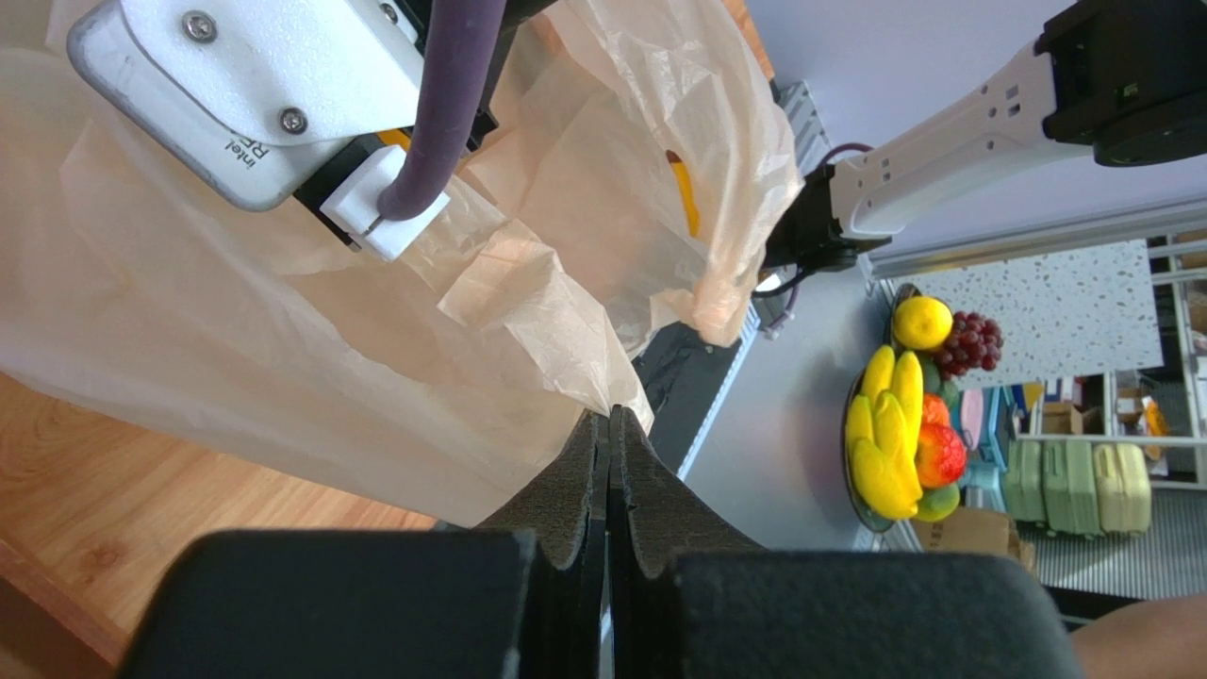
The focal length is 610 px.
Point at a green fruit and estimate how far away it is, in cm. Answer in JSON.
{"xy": [940, 501], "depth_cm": 76.5}
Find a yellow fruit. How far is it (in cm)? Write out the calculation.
Location: (924, 314)
Edges: (892, 323), (952, 323)
Span in the image = 952 - 892 = 60 px
Physical span ≈ 8.0 cm
Distance from the camera = focal length · physical span / span in the image = 610 · 8.0 / 60 = 81.3 cm
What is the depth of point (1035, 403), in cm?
408.8
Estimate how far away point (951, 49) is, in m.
0.703
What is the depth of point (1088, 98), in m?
0.308
